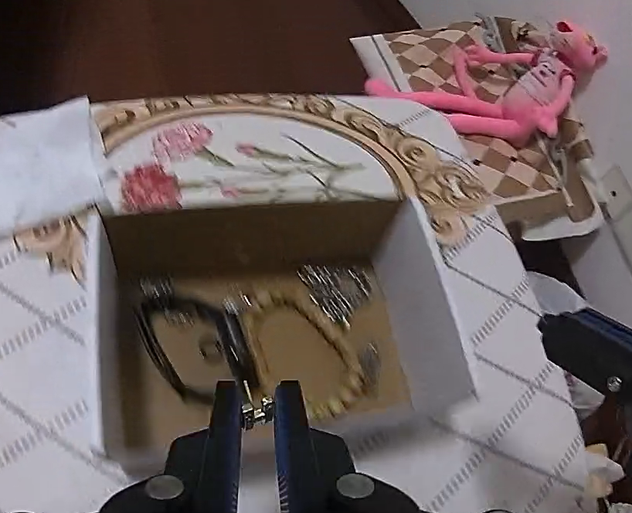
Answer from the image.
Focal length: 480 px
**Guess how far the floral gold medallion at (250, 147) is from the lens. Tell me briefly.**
Roughly 35.9 cm.

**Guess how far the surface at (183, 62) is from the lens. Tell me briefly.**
Roughly 106.8 cm.

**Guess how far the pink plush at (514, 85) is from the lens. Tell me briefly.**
Roughly 80.9 cm.

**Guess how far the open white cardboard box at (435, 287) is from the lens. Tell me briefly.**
Roughly 25.4 cm.

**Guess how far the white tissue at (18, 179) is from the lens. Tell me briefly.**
Roughly 28.8 cm.

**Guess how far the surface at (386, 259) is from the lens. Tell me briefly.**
Roughly 30.4 cm.

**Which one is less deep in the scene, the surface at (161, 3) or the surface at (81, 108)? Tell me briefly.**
That's the surface at (81, 108).

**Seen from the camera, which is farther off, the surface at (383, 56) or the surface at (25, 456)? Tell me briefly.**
Farther: the surface at (383, 56)

